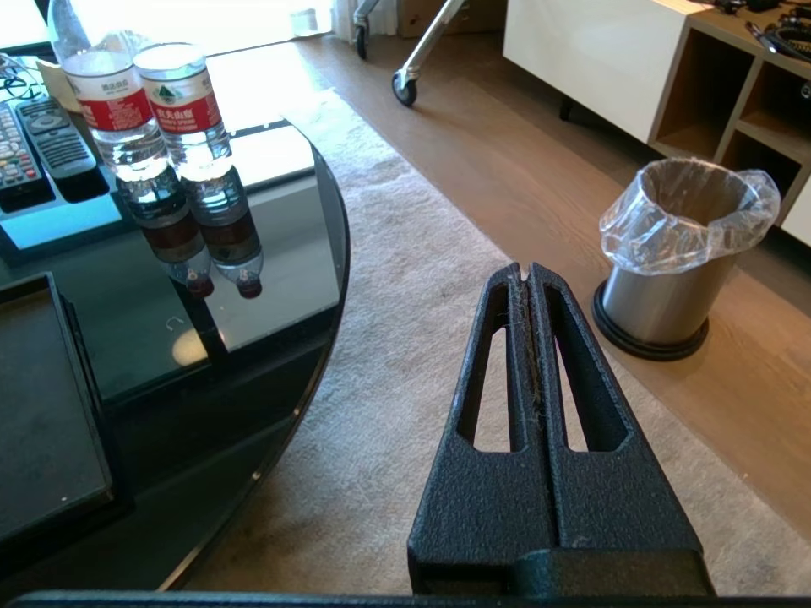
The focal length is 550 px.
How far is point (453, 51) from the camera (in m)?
1.993
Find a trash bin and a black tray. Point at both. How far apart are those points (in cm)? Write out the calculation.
Trash bin: pixel (671, 253), depth ≈ 82.3 cm
Black tray: pixel (2, 413), depth ≈ 40.4 cm
Gap in the image plane ≈ 66.0 cm
Depth gap = 82.3 − 40.4 = 41.9 cm
Total distance = √(gap in the image plane² + depth gap²) = √(66.0² + 41.9²) = 78.2 cm
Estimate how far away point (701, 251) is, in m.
0.792
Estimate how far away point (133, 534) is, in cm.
35.3
